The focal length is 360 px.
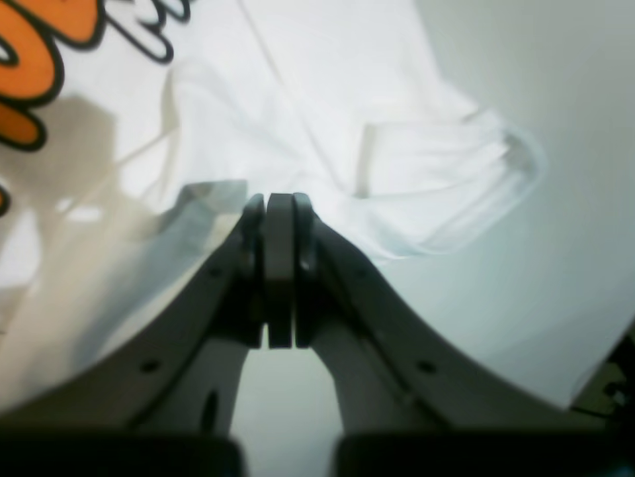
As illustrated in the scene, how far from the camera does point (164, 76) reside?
0.160 m

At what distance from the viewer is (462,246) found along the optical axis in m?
0.281

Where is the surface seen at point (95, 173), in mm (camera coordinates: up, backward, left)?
(30, -162, 101)

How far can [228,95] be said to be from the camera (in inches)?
6.88

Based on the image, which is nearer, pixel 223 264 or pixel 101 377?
pixel 101 377

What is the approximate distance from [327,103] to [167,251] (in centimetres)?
11.4

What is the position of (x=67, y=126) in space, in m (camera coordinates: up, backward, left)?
(0.048, -0.151, 0.106)

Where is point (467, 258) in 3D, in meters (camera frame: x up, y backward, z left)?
(-0.015, -0.288, -0.118)

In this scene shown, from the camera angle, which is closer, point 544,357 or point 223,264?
point 223,264

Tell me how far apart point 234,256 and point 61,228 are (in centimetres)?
12.1

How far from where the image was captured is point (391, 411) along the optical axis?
0.061 meters

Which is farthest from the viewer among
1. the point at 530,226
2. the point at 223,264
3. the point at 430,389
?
the point at 530,226

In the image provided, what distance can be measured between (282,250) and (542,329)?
36.6 centimetres

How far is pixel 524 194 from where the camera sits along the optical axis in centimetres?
29.1

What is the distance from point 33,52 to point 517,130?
0.286m

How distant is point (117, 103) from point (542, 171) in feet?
0.982

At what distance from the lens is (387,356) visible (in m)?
0.061

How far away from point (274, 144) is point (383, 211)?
8.5 cm

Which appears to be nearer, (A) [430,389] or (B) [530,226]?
(A) [430,389]

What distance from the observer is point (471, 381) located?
0.187ft

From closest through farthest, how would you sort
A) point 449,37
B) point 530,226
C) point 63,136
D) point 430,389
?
1. point 430,389
2. point 63,136
3. point 449,37
4. point 530,226

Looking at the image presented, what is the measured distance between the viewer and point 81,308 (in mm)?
168

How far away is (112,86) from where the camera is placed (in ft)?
0.502
